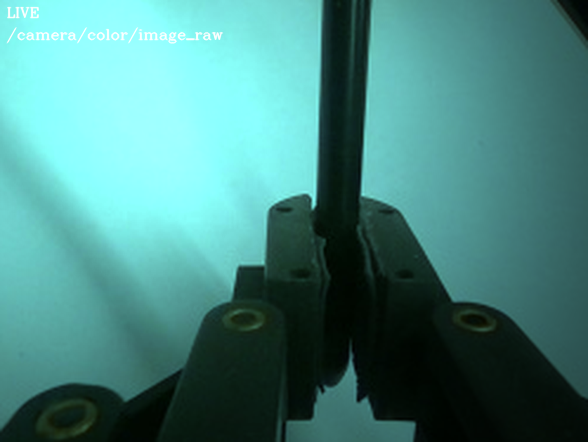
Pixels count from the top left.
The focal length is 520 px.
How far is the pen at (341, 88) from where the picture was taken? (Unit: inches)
2.9

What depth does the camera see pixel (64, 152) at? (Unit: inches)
4.3

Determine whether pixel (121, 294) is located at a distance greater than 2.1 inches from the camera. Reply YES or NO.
YES

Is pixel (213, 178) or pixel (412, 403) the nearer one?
pixel (412, 403)

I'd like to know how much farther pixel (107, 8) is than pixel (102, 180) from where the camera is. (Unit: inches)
0.8

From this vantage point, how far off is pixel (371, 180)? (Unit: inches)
6.4

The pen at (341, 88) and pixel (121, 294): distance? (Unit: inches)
2.4

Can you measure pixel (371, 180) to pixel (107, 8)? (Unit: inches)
3.5

